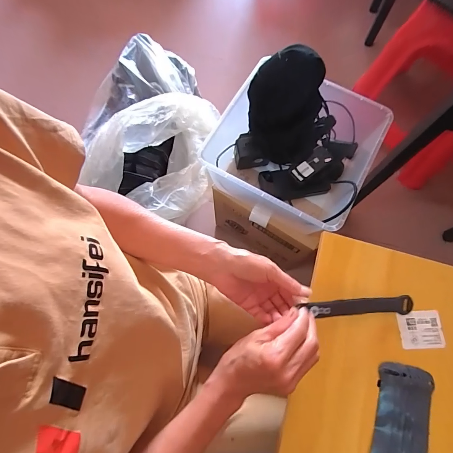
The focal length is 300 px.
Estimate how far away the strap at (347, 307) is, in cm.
39.1
